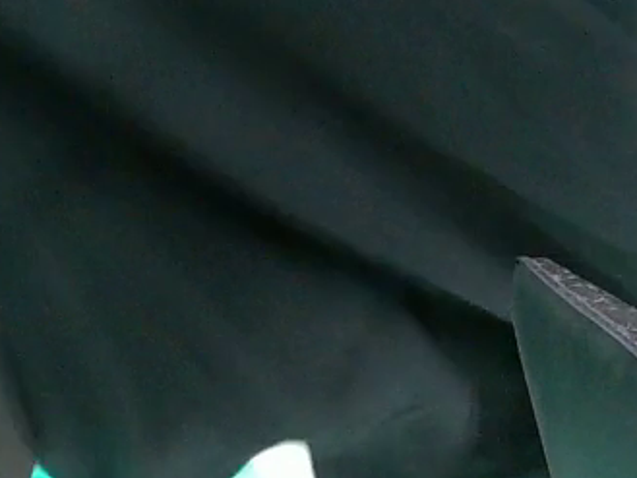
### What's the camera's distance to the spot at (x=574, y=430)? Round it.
The camera's distance to the spot at (x=574, y=430) comes out to 12 centimeters.

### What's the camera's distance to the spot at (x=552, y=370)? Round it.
The camera's distance to the spot at (x=552, y=370) comes out to 13 centimeters.

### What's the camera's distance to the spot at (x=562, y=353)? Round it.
The camera's distance to the spot at (x=562, y=353) comes out to 12 centimeters.

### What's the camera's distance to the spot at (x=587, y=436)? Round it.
The camera's distance to the spot at (x=587, y=436) comes out to 11 centimeters.

